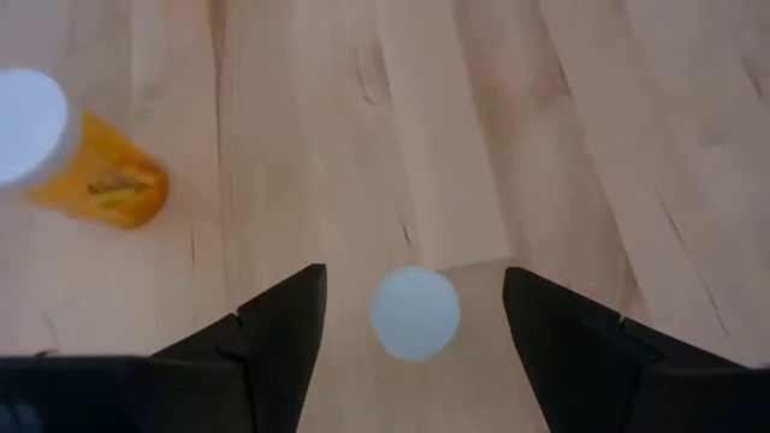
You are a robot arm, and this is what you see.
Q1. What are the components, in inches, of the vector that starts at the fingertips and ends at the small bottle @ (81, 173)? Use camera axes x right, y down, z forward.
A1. (-4.8, -1.4, 1.2)

